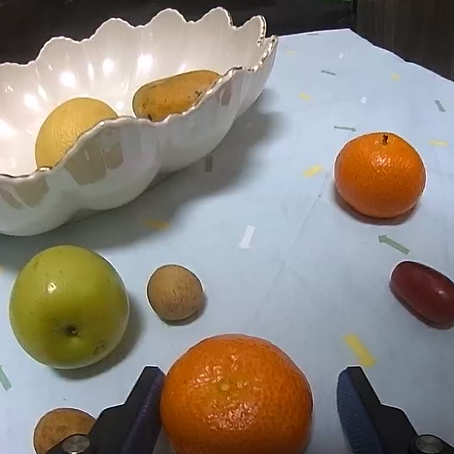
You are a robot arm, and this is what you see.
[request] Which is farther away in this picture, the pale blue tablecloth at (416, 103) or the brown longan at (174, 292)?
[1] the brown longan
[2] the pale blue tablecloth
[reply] 2
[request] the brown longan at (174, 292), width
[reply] 2.2 cm
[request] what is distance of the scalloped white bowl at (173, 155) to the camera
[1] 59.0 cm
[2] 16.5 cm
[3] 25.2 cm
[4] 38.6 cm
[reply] 2
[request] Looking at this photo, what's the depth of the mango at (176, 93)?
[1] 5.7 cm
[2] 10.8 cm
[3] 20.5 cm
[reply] 3
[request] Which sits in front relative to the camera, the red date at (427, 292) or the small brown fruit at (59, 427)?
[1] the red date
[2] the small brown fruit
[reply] 2
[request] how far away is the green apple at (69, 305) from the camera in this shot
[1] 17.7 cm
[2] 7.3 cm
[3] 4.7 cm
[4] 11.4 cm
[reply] 4
